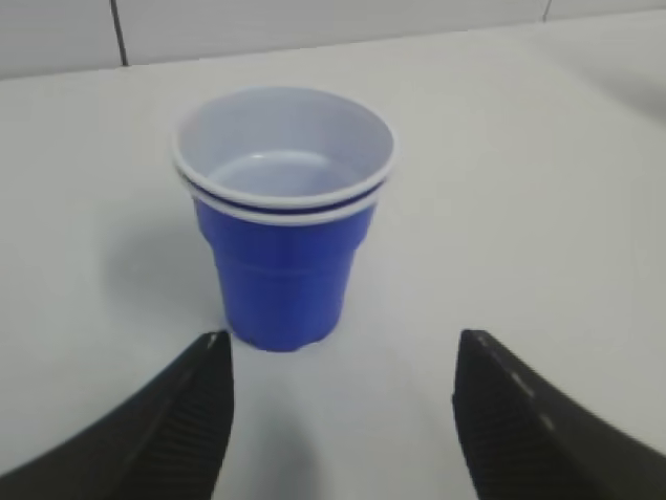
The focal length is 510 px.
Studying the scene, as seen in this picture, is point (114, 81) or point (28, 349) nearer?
point (28, 349)

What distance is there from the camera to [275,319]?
0.197 metres

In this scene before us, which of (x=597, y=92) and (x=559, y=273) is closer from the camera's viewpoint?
(x=559, y=273)

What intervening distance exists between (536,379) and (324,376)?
0.122 metres

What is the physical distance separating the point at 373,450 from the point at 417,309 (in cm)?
7.0

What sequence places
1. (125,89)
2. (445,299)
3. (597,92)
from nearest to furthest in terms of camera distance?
(445,299), (125,89), (597,92)

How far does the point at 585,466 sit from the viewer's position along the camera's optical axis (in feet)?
0.223

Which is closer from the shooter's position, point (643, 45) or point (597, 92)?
point (597, 92)

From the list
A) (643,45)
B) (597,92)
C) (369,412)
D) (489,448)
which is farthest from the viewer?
(643,45)

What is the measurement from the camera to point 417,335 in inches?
8.82

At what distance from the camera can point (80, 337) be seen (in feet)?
0.700

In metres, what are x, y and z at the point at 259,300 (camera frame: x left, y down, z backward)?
(0.027, 0.018, -0.190)

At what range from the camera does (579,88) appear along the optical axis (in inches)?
16.72

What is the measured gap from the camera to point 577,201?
30.5 cm

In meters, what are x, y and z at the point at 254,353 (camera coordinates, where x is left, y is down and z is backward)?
(0.032, 0.042, -0.212)

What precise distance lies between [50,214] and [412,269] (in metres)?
0.187

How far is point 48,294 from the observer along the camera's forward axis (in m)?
0.229

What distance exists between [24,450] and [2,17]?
29.5 cm

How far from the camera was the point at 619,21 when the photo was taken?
0.553m

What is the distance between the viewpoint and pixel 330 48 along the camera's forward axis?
1.467 feet

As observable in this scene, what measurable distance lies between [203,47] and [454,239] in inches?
10.39

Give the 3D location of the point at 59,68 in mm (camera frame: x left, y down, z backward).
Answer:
(198, -132, -373)

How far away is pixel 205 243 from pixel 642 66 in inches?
17.29
